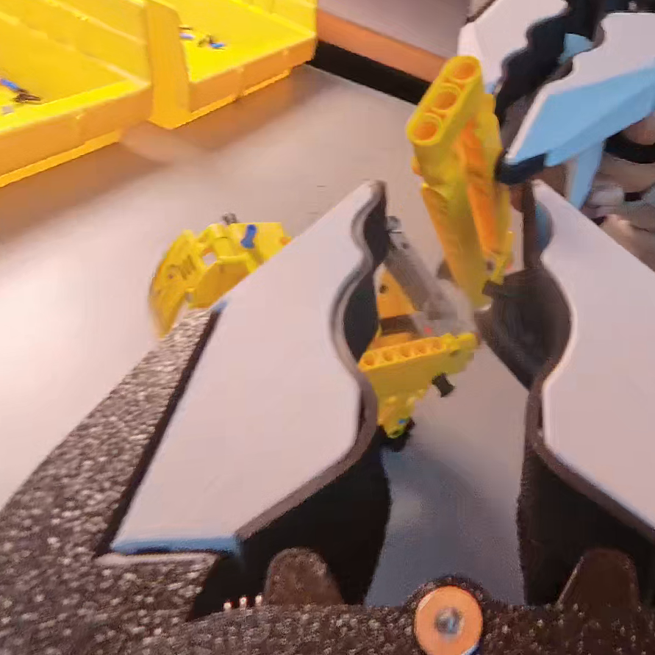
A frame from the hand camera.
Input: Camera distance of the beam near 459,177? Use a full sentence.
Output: As far as I can tell, the beam near 459,177 is 126 millimeters from the camera.
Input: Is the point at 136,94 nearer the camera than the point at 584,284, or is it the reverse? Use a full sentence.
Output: Measured from the camera, the closer of the point at 136,94 and the point at 584,284 is the point at 584,284.
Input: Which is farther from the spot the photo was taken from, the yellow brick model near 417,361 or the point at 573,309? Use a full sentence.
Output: Between the yellow brick model near 417,361 and the point at 573,309, the more distant from the lens is the yellow brick model near 417,361.
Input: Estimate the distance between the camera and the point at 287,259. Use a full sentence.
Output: Seen from the camera, the point at 287,259 lies at a depth of 109 millimeters.
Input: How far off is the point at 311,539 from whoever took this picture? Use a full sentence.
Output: The distance from the camera to the point at 311,539 is 73 millimeters.
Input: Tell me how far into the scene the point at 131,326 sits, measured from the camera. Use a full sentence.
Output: In this image, the depth of the point at 131,326 is roughly 347 millimeters.
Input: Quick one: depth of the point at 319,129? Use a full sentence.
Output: The point at 319,129 has a depth from the camera of 552 millimeters.
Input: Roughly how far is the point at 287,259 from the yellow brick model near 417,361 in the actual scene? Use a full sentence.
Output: As the crow flies, the point at 287,259 to the yellow brick model near 417,361 is 130 millimeters.
